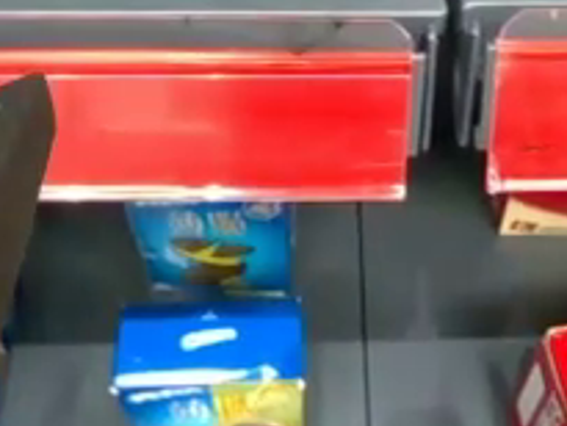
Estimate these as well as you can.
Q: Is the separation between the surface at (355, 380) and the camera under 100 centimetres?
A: Yep.
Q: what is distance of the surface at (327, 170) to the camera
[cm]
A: 22.5 centimetres.
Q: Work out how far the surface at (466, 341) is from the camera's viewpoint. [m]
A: 0.621 metres.
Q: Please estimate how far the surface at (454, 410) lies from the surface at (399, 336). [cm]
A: 6.2 centimetres.
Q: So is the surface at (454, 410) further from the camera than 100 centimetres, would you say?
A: Nope.
